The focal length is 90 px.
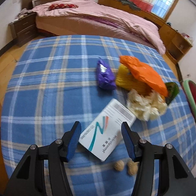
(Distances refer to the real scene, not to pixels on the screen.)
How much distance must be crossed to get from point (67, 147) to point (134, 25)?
927 millimetres

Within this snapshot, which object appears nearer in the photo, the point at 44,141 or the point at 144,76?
the point at 44,141

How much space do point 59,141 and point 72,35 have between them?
32.4cm

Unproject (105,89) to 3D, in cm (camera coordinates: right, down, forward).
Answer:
(1.4, -1.7, 18.0)

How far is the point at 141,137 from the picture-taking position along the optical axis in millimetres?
146

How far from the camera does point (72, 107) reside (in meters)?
0.150

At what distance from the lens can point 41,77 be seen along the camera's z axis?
0.166 metres

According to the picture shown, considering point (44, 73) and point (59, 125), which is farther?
point (44, 73)

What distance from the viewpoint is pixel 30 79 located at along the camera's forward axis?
15.8 cm

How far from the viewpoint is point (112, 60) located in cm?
22.9

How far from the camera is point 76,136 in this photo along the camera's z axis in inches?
3.77

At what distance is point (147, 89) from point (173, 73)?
27.9 centimetres

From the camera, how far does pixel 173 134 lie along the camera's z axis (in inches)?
6.24

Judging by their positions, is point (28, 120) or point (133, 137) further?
point (28, 120)

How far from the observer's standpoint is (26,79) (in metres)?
0.156

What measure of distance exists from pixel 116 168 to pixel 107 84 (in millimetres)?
141

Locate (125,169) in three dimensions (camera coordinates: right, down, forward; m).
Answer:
(0.045, 0.119, 0.114)
